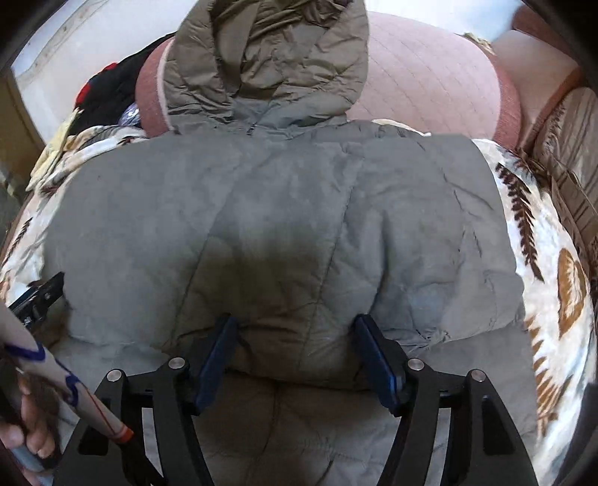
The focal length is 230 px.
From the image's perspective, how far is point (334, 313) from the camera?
0.117m

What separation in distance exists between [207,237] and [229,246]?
0.016m

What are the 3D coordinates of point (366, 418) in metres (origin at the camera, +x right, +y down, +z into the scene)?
(0.040, 0.090, 0.103)

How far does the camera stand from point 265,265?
12.6 cm

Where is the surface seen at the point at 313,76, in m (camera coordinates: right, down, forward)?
(0.022, -0.219, 0.212)

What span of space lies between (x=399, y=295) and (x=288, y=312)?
2.46 inches

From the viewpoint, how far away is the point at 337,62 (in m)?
0.196

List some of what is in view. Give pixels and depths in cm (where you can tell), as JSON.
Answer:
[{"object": "brown quilted cover", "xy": [568, 164]}, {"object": "pink cushion", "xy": [429, 75]}, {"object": "grey-green padded jacket", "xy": [283, 209], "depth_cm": 13.9}]

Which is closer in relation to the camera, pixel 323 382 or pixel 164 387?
pixel 164 387

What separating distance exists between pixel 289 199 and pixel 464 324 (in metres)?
0.139

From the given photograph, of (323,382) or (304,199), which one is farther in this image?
(304,199)

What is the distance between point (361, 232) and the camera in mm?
131

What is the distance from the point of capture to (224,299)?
0.397 feet

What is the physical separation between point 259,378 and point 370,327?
2.79 inches

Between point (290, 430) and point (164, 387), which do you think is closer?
point (164, 387)

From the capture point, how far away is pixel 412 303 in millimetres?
117

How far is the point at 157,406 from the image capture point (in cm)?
4.9

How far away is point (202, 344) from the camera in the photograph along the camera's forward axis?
0.275 feet
